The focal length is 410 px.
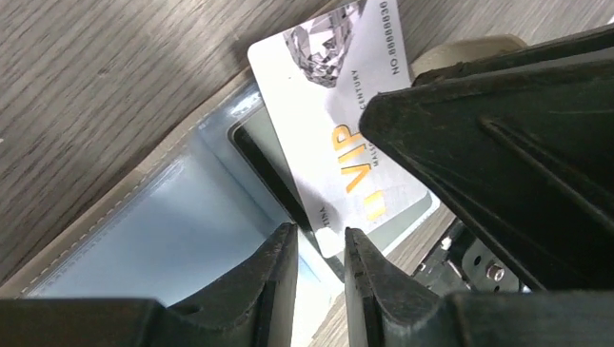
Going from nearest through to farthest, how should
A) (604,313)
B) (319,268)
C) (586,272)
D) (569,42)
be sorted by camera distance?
(604,313) < (586,272) < (569,42) < (319,268)

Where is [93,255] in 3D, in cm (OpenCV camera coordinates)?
(-6.0, 2.3, 11.7)

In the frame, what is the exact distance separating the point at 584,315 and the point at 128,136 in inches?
4.62

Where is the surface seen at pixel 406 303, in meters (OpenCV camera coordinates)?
(0.019, 0.024, 0.076)

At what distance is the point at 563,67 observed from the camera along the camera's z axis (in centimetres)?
8.8

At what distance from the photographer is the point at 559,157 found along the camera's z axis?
94mm

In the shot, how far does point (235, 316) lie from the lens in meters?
0.069

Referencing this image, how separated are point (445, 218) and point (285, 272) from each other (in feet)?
0.443

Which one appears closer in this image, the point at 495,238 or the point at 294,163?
the point at 495,238

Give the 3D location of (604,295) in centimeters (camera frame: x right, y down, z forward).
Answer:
(2.5, 1.0, 3.3)

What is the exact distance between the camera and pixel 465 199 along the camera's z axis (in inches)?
4.38

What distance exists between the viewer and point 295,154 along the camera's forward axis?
136mm

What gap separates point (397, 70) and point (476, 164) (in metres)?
0.053

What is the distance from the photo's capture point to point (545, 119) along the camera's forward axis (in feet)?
0.304

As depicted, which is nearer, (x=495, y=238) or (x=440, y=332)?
(x=440, y=332)

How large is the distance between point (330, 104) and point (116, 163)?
0.221ft

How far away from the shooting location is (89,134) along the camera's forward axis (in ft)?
0.377

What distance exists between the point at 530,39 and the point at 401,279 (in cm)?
17.4

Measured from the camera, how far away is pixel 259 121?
12.7cm

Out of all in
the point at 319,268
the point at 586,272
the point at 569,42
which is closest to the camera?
the point at 586,272

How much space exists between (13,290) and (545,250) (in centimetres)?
14.4

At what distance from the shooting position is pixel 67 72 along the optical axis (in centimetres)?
10.8

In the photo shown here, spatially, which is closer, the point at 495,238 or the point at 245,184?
the point at 495,238
